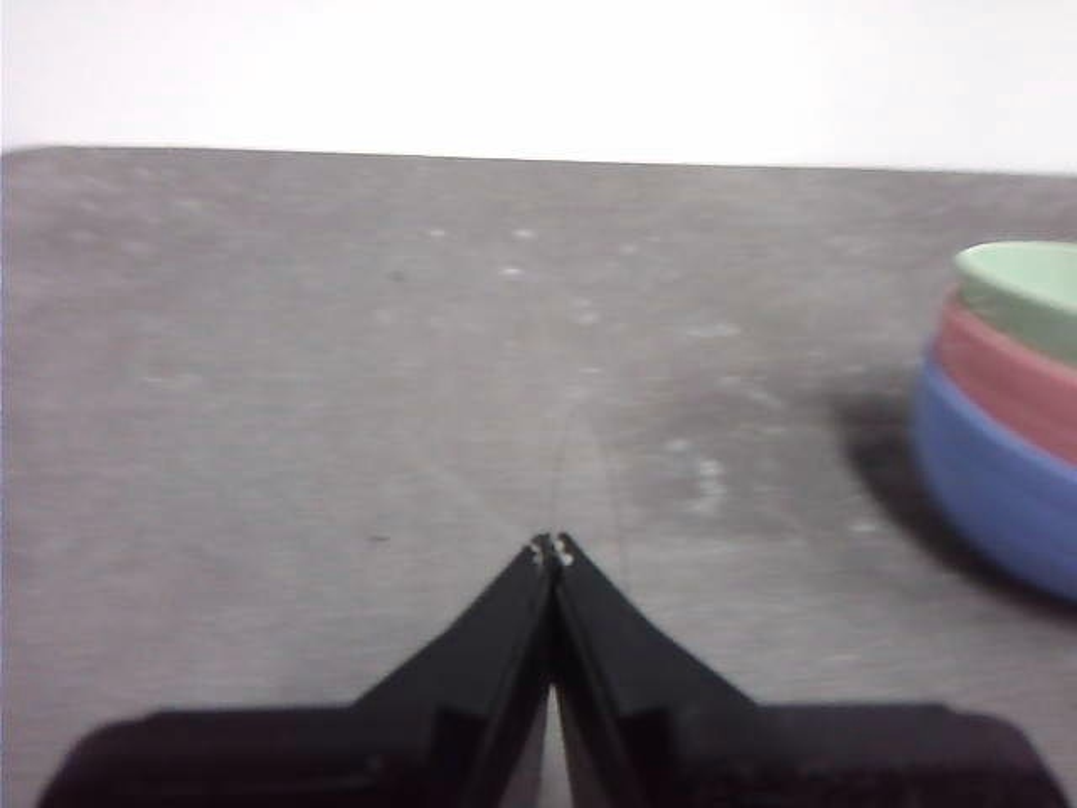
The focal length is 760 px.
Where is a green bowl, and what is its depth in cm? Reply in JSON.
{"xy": [1037, 303], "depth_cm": 24.6}
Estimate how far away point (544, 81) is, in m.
0.731
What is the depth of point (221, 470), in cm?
33.1
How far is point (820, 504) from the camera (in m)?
0.341
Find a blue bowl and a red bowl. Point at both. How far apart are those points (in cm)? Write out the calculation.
Blue bowl: pixel (1007, 492), depth ≈ 26.7 cm
Red bowl: pixel (1027, 388), depth ≈ 25.1 cm
Offset across the image ≈ 3.6 cm
Depth offset = 26.7 - 25.1 = 1.6 cm
Distance = sqrt(offset across the image^2 + depth offset^2) = sqrt(3.6^2 + 1.6^2) = 3.9 cm
